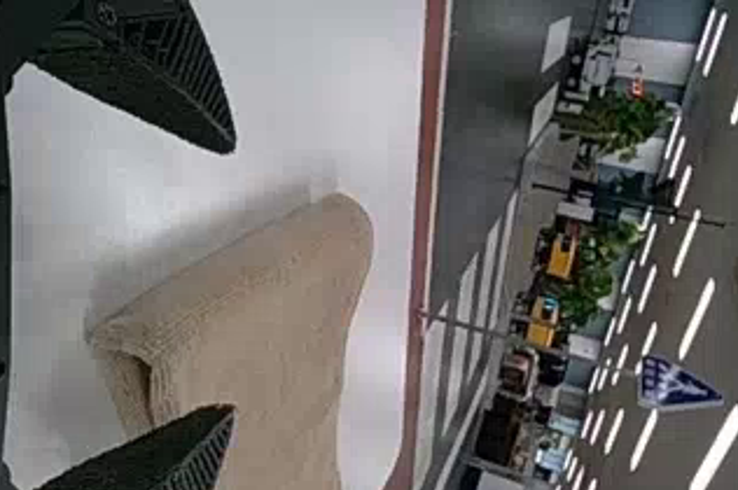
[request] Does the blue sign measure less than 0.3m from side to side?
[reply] No
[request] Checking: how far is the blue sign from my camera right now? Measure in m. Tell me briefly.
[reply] Relative to the camera, the blue sign sits at a depth of 3.10m.
